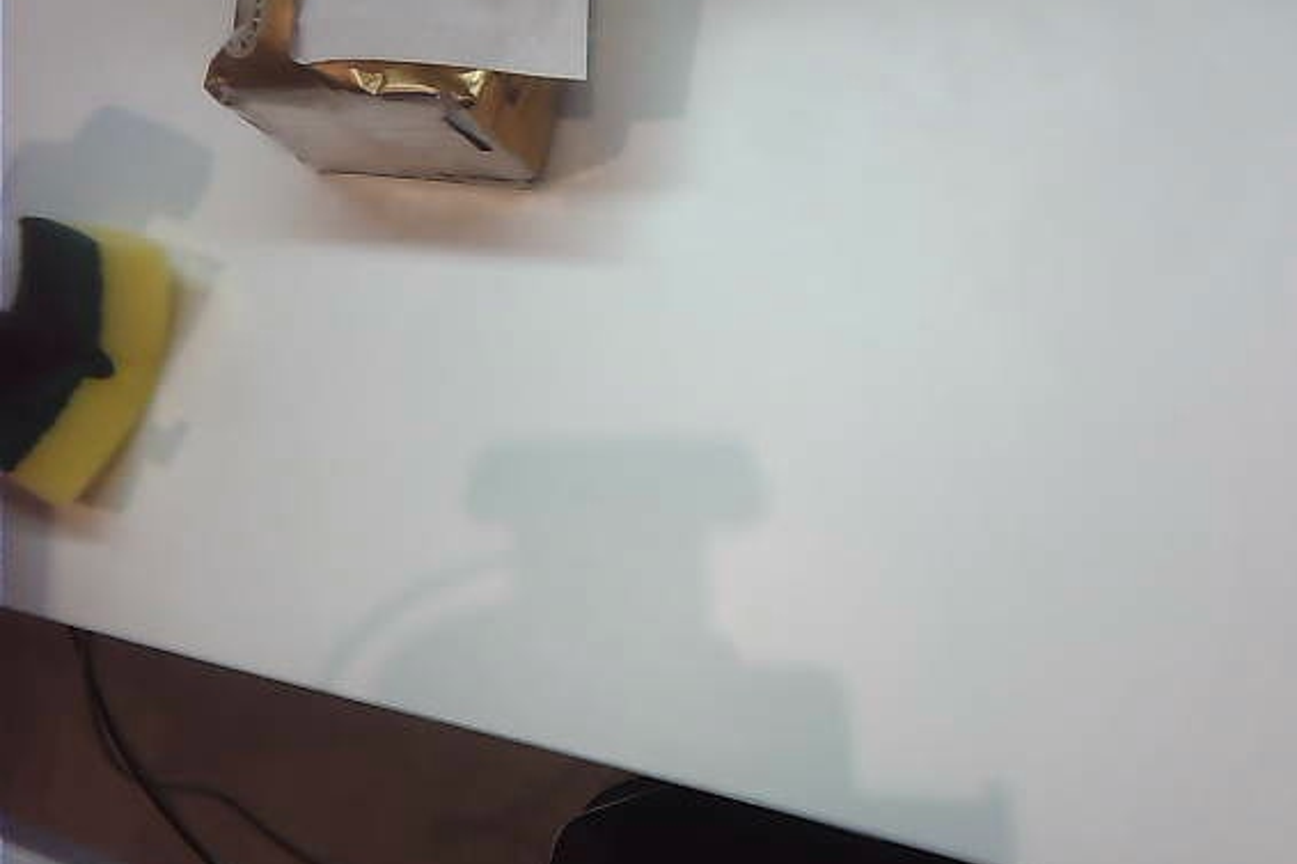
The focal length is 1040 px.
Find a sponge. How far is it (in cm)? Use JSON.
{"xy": [83, 331], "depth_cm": 37.9}
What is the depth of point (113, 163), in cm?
42.3
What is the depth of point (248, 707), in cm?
133.5
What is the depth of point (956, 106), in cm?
29.8
